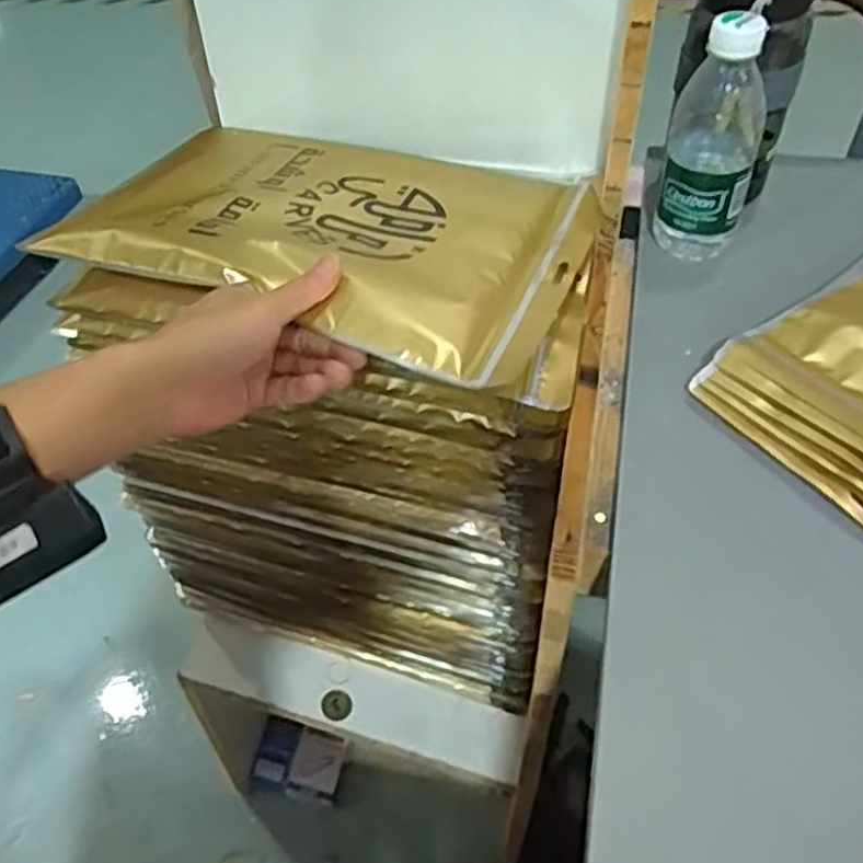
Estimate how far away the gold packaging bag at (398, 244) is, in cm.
55.7
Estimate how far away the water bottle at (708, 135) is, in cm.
55.1
